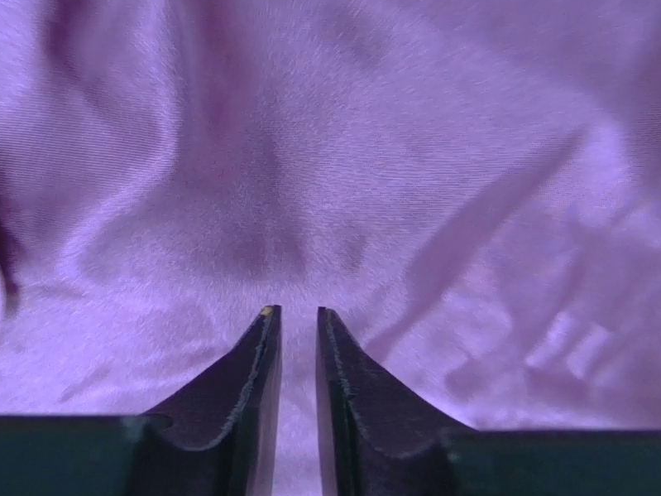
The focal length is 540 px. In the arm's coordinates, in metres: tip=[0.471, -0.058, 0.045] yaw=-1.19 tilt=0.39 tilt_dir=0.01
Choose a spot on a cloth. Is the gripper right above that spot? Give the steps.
Cloth: at (464, 144)
Going straight down, the gripper lands at: (288, 277)
Offset right in the image ≈ 0.049 m
Offset up in the image ≈ 0.043 m
Image right, in the arm's axes = (cos(yaw), sin(yaw)) = (cos(-1.19), sin(-1.19)) = (0.372, -0.928)
Image up, in the arm's axes = (-sin(yaw), cos(yaw)) = (0.928, 0.372)
Move = offset right * image right + offset up * image up = 0.049 * (0.372, -0.928) + 0.043 * (0.928, 0.372) = (0.058, -0.029) m
New position = tip + move = (0.471, -0.058) + (0.058, -0.029) = (0.529, -0.087) m
Length of the move = sqrt(0.058^2 + (-0.029)^2) = 0.065 m
Lined up (within 0.02 m)? 0.065 >= 0.02, so no
